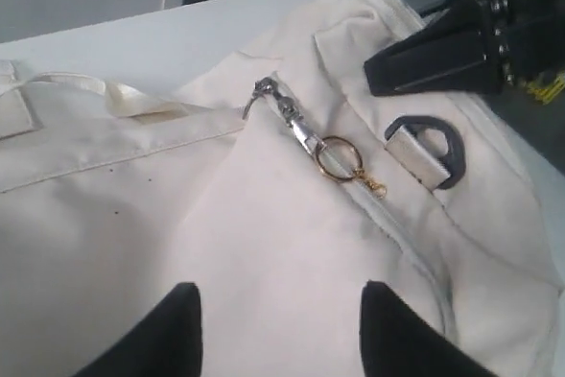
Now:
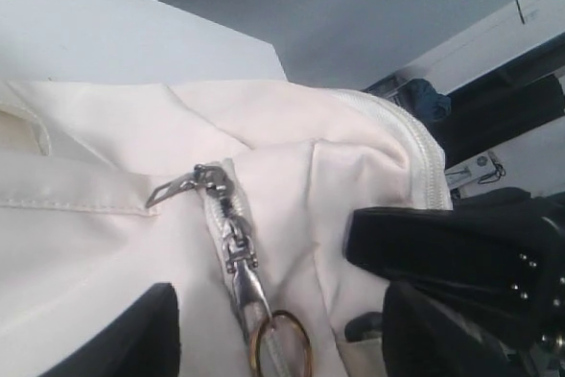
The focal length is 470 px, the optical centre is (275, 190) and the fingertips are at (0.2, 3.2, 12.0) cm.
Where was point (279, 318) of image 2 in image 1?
[329, 140]
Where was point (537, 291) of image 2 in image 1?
[489, 49]
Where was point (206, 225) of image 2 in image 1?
[271, 110]
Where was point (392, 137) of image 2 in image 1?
[361, 3]
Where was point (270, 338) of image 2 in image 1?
[326, 150]
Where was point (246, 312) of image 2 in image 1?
[306, 143]
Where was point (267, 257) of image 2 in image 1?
[312, 113]
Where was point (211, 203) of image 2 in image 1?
[270, 98]
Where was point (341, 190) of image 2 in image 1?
[348, 54]
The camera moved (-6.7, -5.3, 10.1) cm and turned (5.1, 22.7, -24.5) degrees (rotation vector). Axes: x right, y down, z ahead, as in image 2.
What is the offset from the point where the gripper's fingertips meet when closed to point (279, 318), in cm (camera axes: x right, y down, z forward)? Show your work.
Same point in image 1: (329, 140)
Lens distortion: small
With the camera's turn undone = (329, 140) rotated by (-5.1, -22.7, 24.5) degrees = (152, 168)
Shift in y = 168 - 318 = -150 px
Pixels from centre = 168 - 190 = -22 px
Depth = (focal length * move down - pixels from centre * move ahead) / shift = (470 * (-5.3) - (-22) * 10.1) / (-150) = (-2491 - (-222.2)) / (-150) = -2268.8 / (-150) = 15.1 cm
Right of the camera = (x - centre x) * depth / focal length = (279 - 275) * 15.1 / 470 = 0.1 cm
Down from the camera = (y - centre y) * depth / focal length = (318 - 190) * 15.1 / 470 = 4.1 cm
From the fingertips = (right, down, depth) - fingertips = (0.1, 4.1, 15.1) - (0.2, 3.2, 12.0) = (-0.1, 0.9, 3.1) cm
If I closed now, would that point be between the fingertips? no
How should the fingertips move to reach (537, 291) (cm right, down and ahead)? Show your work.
Same point in image 1: (489, 49)
Lens distortion: small
With the camera's turn undone = (489, 49) rotated by (-5.1, -22.7, 24.5) degrees = (318, 157)
Shift in x = 318 - 537 = -219 px
Pixels from centre = 318 - 275 = 43 px
Depth = (focal length * move right - pixels from centre * move ahead) / shift = (470 * (-6.7) - 43 * 10.1) / (-219) = (-3149 - 434.3) / (-219) = -3583.3 / (-219) = 16.4 cm
Right of the camera = (x - centre x) * depth / focal length = (537 - 275) * 16.4 / 470 = 9.1 cm
Down from the camera = (y - centre y) * depth / focal length = (291 - 190) * 16.4 / 470 = 3.5 cm
From the fingertips = (right, down, depth) - fingertips = (9.1, 3.5, 16.4) - (0.2, 3.2, 12.0) = (8.9, 0.3, 4.4) cm
If I closed now, would that point be between the fingertips? no
